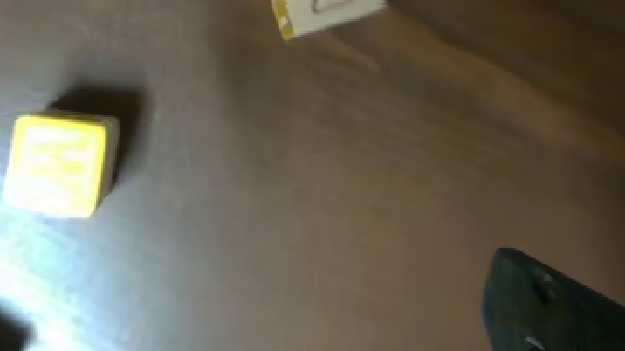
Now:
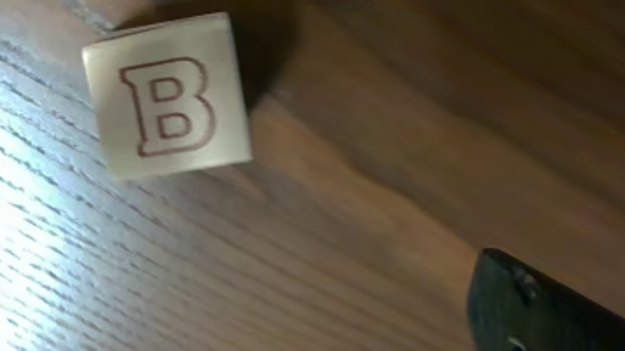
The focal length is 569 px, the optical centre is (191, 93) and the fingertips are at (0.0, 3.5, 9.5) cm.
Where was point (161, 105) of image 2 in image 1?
out of view
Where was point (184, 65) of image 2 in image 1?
out of view
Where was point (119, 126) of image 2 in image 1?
out of view
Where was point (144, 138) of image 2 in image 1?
[315, 0]
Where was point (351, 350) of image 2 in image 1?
[457, 178]
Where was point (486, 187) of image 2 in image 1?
[535, 42]
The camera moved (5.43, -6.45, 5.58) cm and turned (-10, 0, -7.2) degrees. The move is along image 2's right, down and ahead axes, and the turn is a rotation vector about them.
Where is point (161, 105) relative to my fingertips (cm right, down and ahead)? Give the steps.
In image 1: out of view, so can't triangulate
Estimated depth ≈ 11.6 cm
Right of the camera = (x − centre x) × depth / focal length = (161 − 191) × 11.6 / 569 = -0.6 cm
Down from the camera = (y − centre y) × depth / focal length = (105 − 93) × 11.6 / 569 = 0.2 cm
From the fingertips = (right, down, depth) − fingertips = (-0.6, 0.2, 11.6) − (0.0, 3.5, 9.5) = (-0.6, -3.3, 2.1) cm
Is that point where the fingertips would close? no
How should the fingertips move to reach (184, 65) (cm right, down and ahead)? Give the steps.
In image 1: out of view, so can't triangulate
Estimated depth ≈ 11.5 cm
Right of the camera = (x − centre x) × depth / focal length = (184 − 191) × 11.5 / 569 = -0.1 cm
Down from the camera = (y − centre y) × depth / focal length = (65 − 93) × 11.5 / 569 = -0.6 cm
From the fingertips = (right, down, depth) − fingertips = (-0.1, -0.6, 11.5) − (0.0, 3.5, 9.5) = (-0.1, -4.1, 2.0) cm
Is that point where the fingertips would close? no
